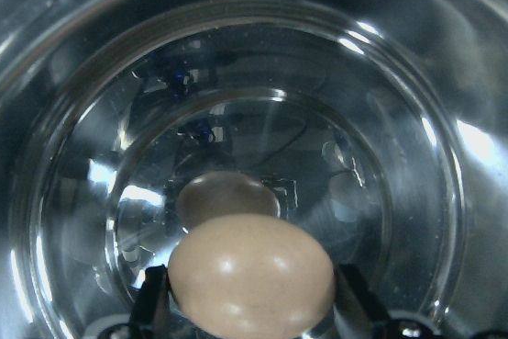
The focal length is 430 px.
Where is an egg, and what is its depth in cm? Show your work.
Location: (252, 277)
Opposite edges: (170, 279), (334, 279)
Size in pixels = 334 - 170 = 164 px
Real size: about 5.7 cm
Distance from the camera = focal length * real size / size in pixels = 430 * 5.7 / 164 = 14.9 cm
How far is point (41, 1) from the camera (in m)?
0.12
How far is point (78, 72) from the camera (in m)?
0.16
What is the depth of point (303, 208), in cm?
20.2
